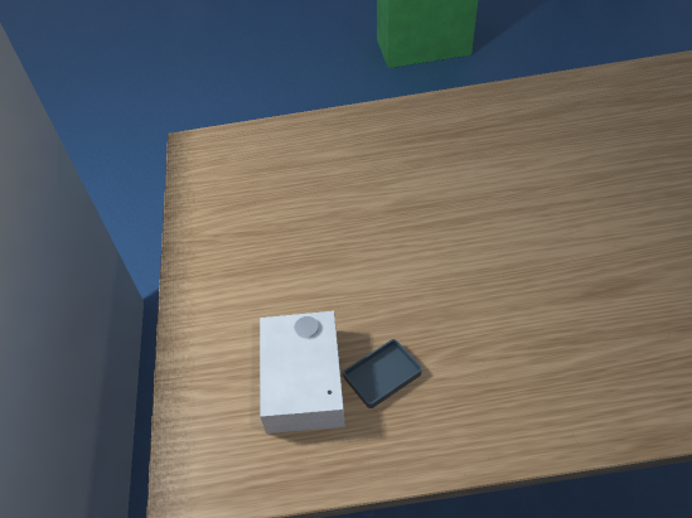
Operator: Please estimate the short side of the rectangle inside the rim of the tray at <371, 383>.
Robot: 6.8 cm
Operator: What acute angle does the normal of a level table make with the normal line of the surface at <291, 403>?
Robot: 0°
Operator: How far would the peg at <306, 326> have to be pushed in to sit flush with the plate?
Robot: 0.6 cm
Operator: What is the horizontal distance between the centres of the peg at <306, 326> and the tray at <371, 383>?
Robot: 13.2 cm
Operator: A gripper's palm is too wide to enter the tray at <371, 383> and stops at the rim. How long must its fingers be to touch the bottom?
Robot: 1.3 cm
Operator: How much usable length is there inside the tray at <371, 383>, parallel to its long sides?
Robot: 10.2 cm
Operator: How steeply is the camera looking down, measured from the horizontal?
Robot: 50°
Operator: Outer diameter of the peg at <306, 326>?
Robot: 3.9 cm
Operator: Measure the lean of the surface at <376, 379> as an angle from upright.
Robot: 90°
